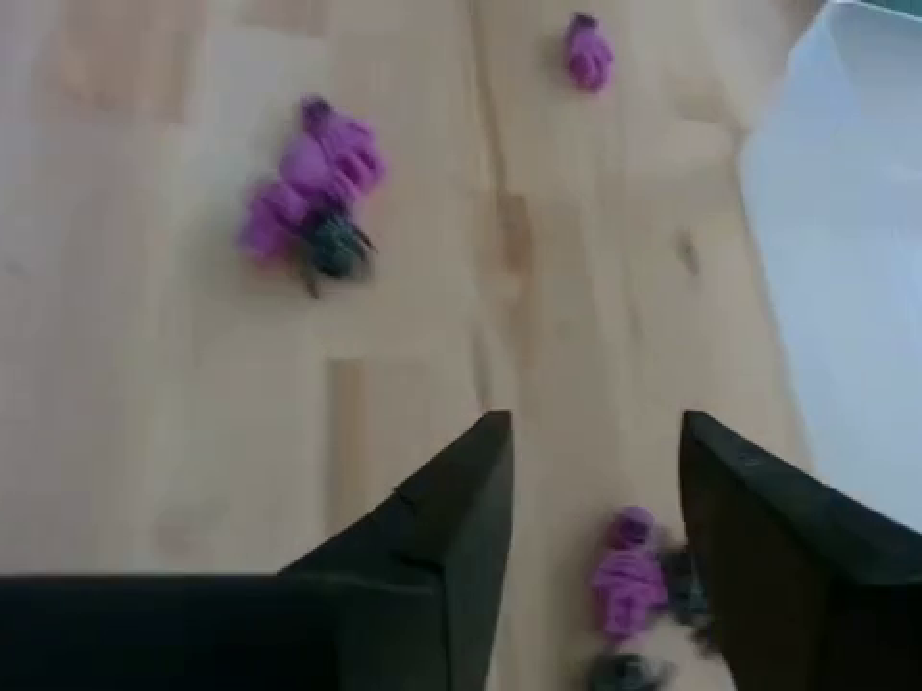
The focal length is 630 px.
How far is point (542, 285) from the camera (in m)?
0.210
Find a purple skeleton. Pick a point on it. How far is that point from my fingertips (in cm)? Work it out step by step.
Where the fingertips would meet: pixel (607, 453), depth ≈ 10.9 cm
Purple skeleton: pixel (627, 578), depth ≈ 16.9 cm
Forward = object depth - fingertip depth = 16.9 - 10.9 = 6.0 cm
Right of the fingertips ≈ 1.1 cm
Down from the fingertips ≈ 4.4 cm
Distance = √(forward² + right² + down²) = √(6.0² + 1.1² + 4.4²) = 7.5 cm
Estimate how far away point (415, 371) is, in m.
0.184
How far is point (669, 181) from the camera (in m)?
0.248
